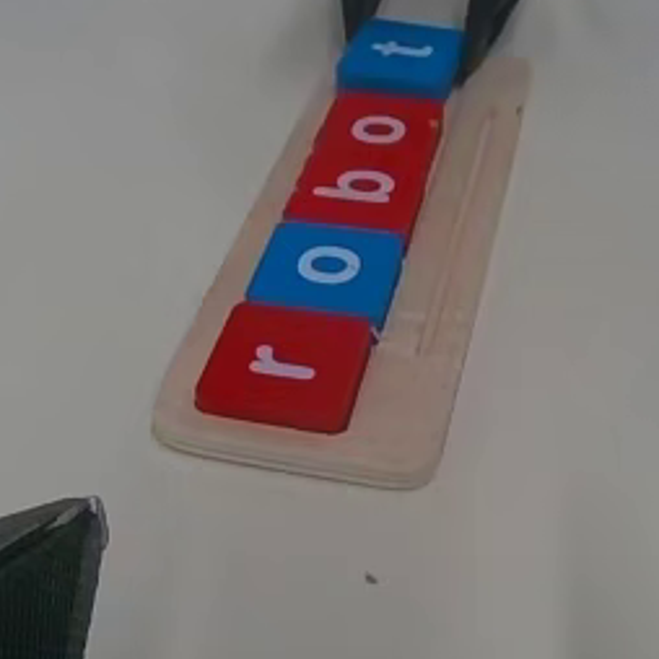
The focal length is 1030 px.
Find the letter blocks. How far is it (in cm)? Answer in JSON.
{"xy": [346, 237], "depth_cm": 25.9}
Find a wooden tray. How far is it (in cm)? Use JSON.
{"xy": [431, 302], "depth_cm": 25.1}
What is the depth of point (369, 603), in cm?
19.8
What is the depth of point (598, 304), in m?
0.254
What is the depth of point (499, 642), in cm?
19.3
